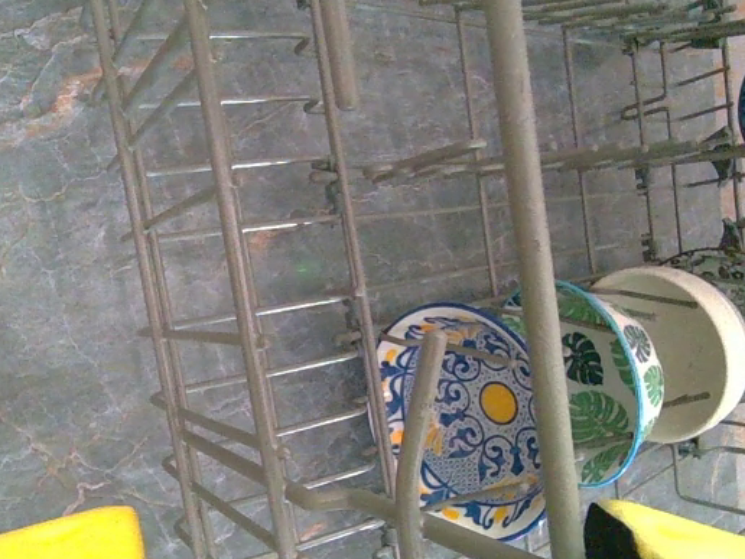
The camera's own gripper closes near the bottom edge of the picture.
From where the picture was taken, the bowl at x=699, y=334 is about 338 mm away.
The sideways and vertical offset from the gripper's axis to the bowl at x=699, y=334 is 204 mm right and 82 mm down.
